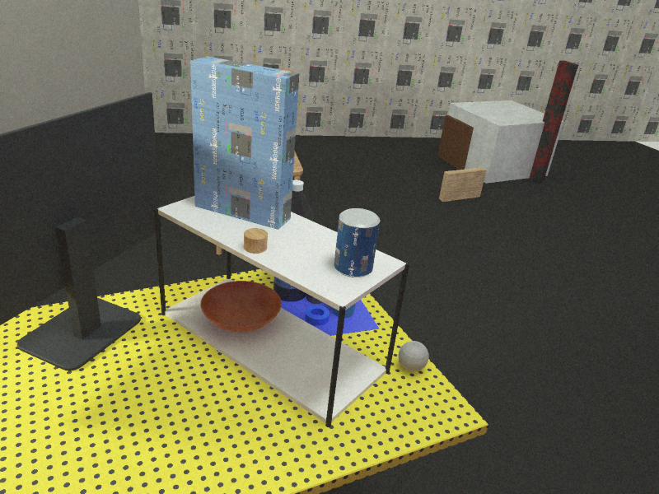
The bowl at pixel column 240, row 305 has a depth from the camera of 1.37 m.
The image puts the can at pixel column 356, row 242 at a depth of 0.99 m.
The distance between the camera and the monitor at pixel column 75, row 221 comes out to 1.12 m.
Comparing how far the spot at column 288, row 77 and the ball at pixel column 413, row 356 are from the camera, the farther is the ball at pixel column 413, row 356.
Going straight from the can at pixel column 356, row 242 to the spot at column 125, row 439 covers 0.55 m.
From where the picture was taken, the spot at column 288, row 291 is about 1.41 m away.
